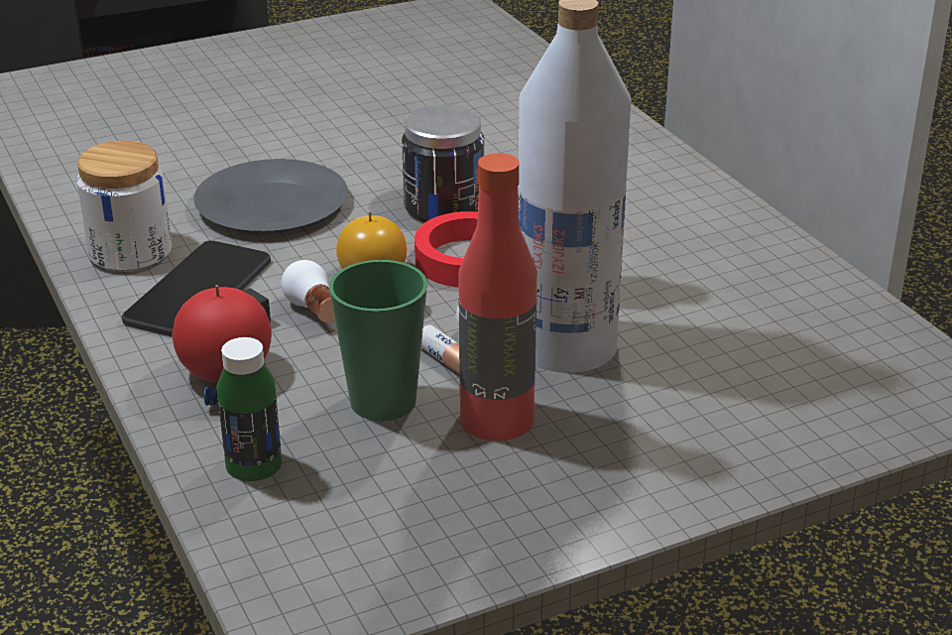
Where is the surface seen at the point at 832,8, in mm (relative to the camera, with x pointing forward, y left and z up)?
(2322, -539, 467)

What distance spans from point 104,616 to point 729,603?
0.843 meters

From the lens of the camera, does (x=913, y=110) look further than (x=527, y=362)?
Yes

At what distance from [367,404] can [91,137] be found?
24.44 inches

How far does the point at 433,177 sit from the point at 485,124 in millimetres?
245

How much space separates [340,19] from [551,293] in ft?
2.737

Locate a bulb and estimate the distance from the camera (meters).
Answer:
(308,289), 1.355 meters

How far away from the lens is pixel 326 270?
4.734ft

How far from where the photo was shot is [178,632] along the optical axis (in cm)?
203.9

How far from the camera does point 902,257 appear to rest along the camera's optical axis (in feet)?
7.689

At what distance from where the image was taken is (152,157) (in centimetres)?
141.2

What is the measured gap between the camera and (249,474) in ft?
3.851

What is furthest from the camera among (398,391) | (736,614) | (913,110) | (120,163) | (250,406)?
(913,110)

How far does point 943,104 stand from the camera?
3433 millimetres

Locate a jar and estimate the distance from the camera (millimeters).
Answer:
(441, 161), 1473 millimeters

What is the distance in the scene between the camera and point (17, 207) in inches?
61.03

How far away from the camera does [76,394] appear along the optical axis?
2499mm

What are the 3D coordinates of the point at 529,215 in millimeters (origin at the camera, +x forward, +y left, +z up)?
(1239, -43, 82)

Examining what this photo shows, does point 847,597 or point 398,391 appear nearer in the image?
point 398,391
